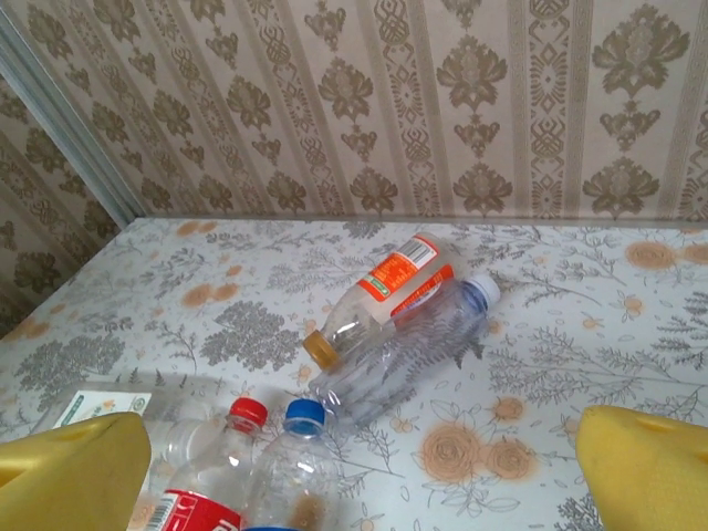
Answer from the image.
Is the red bottle at [210, 487] left or right of the robot hand?

Left.

For alignment with the orange bottle at [398, 282], is a left correction of the hand required?

No.

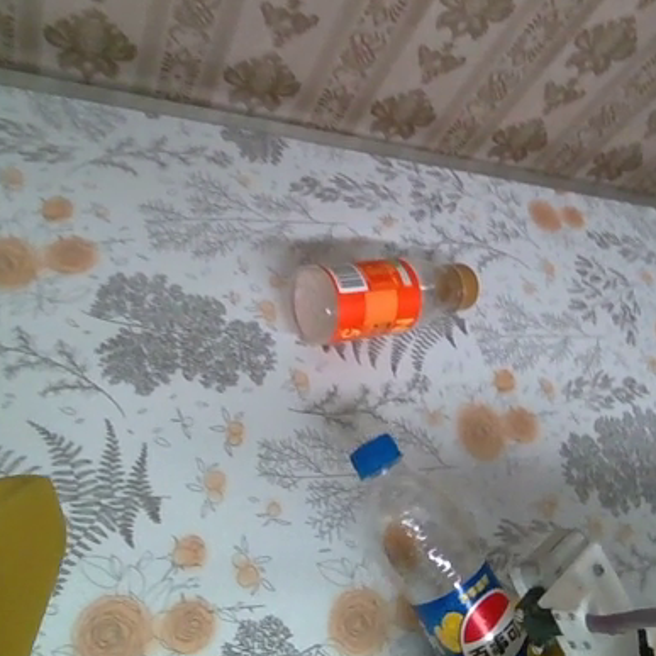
Is the orange bottle at [363, 300] left or right of the robot hand?

Left.

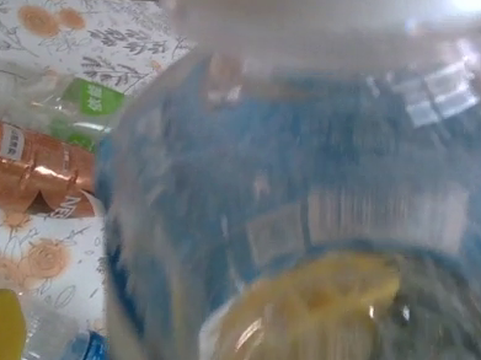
Is the crushed orange-labelled bottle at [20, 171] left or right of the robot hand?

Left.

